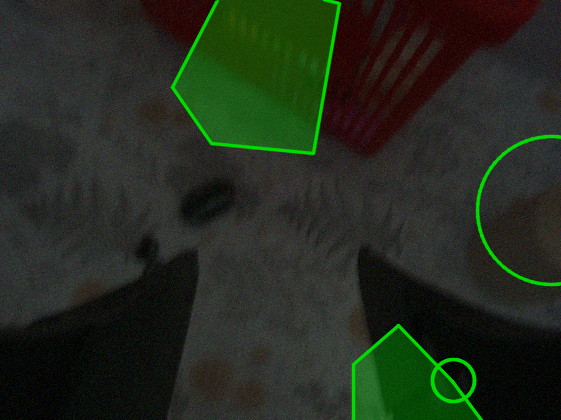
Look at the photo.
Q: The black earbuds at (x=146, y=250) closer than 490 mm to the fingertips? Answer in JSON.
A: {"answer": true}
